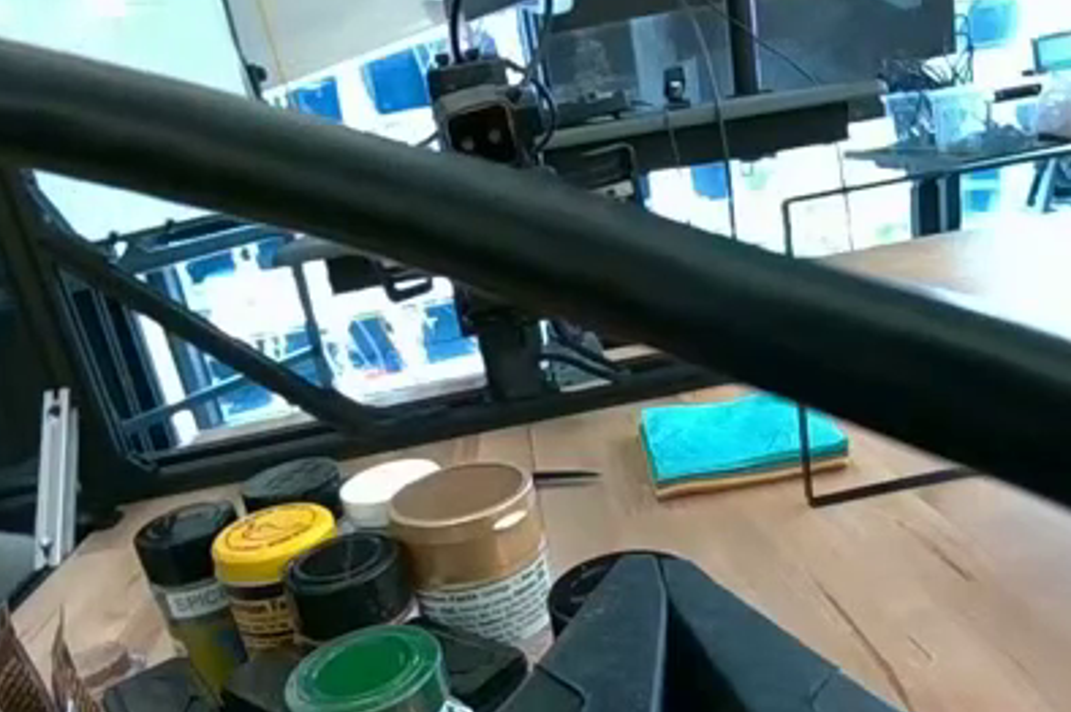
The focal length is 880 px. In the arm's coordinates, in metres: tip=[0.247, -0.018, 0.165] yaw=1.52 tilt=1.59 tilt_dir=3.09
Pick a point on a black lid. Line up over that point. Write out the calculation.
Black lid: pixel (175, 536)
Spot straight below the gripper: below the image
Offset right in the image ≈ -0.197 m
Offset up in the image ≈ 0.244 m
Image right, in the arm's axes = (cos(yaw), sin(yaw)) = (cos(1.52), sin(1.52)) = (0.051, 0.999)
Image up, in the arm's axes = (-sin(yaw), cos(yaw)) = (-0.999, 0.051)
Move = offset right × image right + offset up × image up = -0.197 × (0.051, 0.999) + 0.244 × (-0.999, 0.051) = (-0.254, -0.184) m
New position = tip + move = (0.247, -0.018) + (-0.254, -0.184) = (-0.007, -0.202) m
Length of the move = √((-0.254)² + (-0.184)²) = 0.314 m
Lined up already (within 0.02 m)? 0.314 ≥ 0.02, so no
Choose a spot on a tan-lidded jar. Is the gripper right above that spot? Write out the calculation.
Tan-lidded jar: pixel (466, 523)
Spot straight below the gripper: below the image
Offset right in the image ≈ -0.065 m
Offset up in the image ≈ 0.209 m
Image right, in the arm's axes = (cos(yaw), sin(yaw)) = (cos(1.52), sin(1.52)) = (0.051, 0.999)
Image up, in the arm's axes = (-sin(yaw), cos(yaw)) = (-0.999, 0.051)
Move = offset right × image right + offset up × image up = -0.065 × (0.051, 0.999) + 0.209 × (-0.999, 0.051) = (-0.212, -0.054) m
New position = tip + move = (0.247, -0.018) + (-0.212, -0.054) = (0.035, -0.072) m
Length of the move = √((-0.212)² + (-0.054)²) = 0.219 m
Lined up (within 0.02 m)? 0.219 ≥ 0.02, so no
